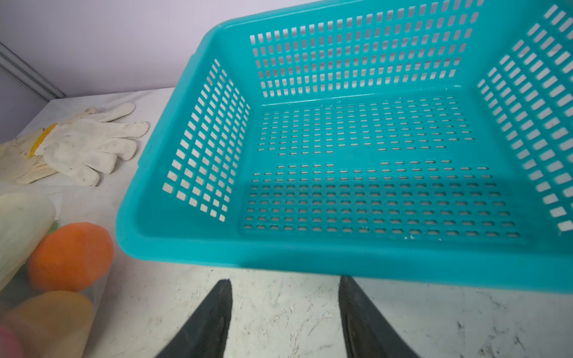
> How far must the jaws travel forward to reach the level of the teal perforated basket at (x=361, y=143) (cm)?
~17.3cm
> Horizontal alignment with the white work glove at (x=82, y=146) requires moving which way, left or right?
left
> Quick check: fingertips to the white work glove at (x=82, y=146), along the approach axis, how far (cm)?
~26.6cm
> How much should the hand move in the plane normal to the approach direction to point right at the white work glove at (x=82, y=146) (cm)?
left: 33.7cm and down: 2.8cm
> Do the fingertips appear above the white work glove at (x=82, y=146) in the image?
no
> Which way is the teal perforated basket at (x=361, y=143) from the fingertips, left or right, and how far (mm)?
right: 99mm
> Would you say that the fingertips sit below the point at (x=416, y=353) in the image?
no
